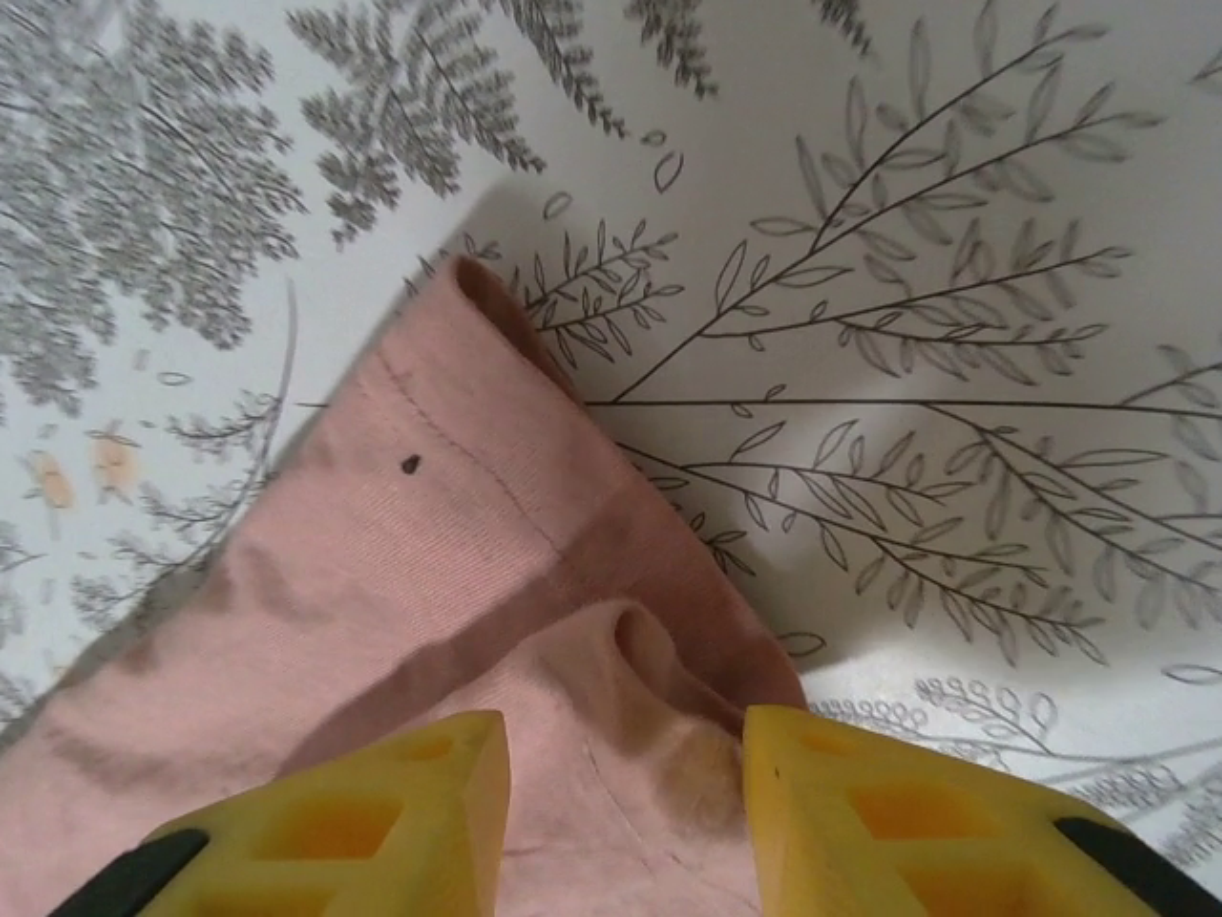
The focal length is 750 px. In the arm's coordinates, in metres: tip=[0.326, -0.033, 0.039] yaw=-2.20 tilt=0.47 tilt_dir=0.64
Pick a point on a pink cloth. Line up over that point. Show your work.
Pink cloth: pixel (379, 600)
Going straight down, the gripper lands at: (671, 677)
Error right in the image ≈ -0.060 m
Error up in the image ≈ -0.003 m
Image right, in the arm's axes = (cos(yaw), sin(yaw)) = (cos(-2.20), sin(-2.20)) = (-0.589, -0.808)
Image up, in the arm's axes = (-sin(yaw), cos(yaw)) = (0.808, -0.589)
Move = error right * image right + error up * image up = -0.060 * (-0.589, -0.808) + (-0.003) * (0.808, -0.589) = (0.033, 0.050) m
Goal = tip + move = (0.326, -0.033) + (0.033, 0.050) = (0.359, 0.017) m
Length of the move = sqrt(0.033^2 + 0.050^2) = 0.060 m
Lined up before the move (within 0.02 m)? 0.060 >= 0.02, so no
